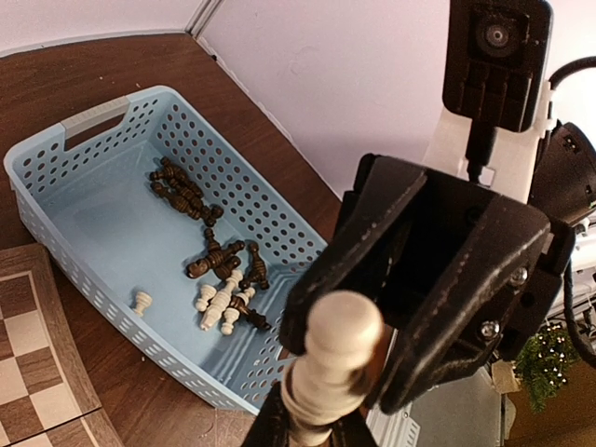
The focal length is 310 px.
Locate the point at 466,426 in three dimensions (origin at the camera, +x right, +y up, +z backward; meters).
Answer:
(0.340, -0.412, -0.524)

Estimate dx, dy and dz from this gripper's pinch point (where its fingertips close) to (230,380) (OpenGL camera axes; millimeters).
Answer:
(-77, -94, -191)

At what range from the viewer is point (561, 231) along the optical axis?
0.313 feet

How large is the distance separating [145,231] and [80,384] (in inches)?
6.72

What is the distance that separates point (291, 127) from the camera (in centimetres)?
63.4

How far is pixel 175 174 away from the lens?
0.346 m

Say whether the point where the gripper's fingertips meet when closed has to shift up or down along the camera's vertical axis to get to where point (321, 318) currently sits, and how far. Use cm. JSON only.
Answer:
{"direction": "up", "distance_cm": 3.9}

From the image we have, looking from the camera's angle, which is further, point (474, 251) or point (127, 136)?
point (127, 136)

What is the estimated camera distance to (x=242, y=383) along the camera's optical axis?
275 millimetres

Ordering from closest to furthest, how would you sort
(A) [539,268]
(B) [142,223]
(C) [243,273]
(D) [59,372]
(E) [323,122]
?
(A) [539,268], (D) [59,372], (B) [142,223], (C) [243,273], (E) [323,122]

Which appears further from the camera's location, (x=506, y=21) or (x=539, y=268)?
(x=539, y=268)

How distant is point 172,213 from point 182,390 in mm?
192

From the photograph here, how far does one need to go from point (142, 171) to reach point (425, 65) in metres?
0.482

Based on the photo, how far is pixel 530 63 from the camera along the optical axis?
0.246 feet

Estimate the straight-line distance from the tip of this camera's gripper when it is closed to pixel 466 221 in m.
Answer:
0.081

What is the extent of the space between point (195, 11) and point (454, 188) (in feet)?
2.289

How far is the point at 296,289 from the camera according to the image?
0.064m

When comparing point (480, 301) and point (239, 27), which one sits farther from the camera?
point (239, 27)

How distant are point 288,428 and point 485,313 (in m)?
0.073

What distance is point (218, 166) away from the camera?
344 mm

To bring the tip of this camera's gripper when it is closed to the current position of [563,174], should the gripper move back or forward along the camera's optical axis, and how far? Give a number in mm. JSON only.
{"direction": "forward", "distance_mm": 40}

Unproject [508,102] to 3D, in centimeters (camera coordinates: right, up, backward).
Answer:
(6.8, 4.4, -8.5)

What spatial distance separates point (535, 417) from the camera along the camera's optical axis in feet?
5.765

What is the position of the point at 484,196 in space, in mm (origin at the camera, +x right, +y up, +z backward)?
(62, 13, -97)

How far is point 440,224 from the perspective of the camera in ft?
0.357

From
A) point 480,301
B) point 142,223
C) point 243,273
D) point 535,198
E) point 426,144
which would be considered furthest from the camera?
point 426,144

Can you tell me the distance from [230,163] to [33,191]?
0.211m
